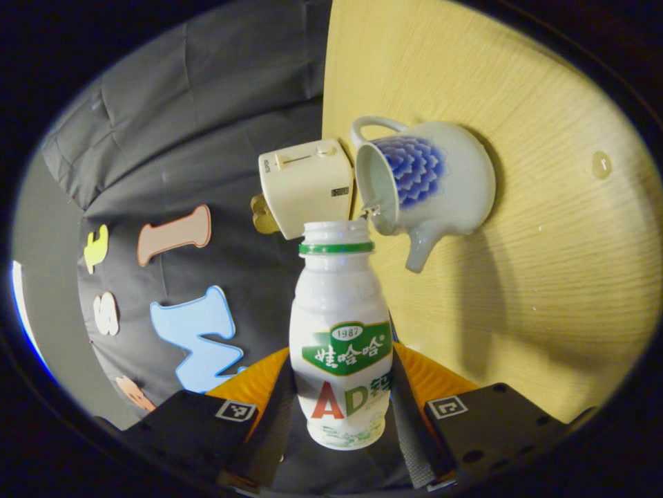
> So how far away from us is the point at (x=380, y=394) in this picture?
9.8 centimetres
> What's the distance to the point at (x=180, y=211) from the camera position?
59.1 centimetres
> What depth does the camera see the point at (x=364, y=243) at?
10.0 centimetres
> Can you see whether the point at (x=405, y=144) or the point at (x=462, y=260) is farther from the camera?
the point at (x=462, y=260)
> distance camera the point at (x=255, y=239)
56.9 centimetres
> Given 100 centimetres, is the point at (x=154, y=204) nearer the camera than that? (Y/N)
Y
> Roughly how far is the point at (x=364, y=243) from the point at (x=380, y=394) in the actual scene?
9.8 centimetres
